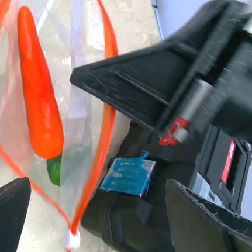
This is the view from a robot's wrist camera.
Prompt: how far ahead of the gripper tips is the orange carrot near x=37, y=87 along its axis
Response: 15.4 cm

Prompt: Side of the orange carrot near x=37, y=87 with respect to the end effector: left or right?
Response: Left

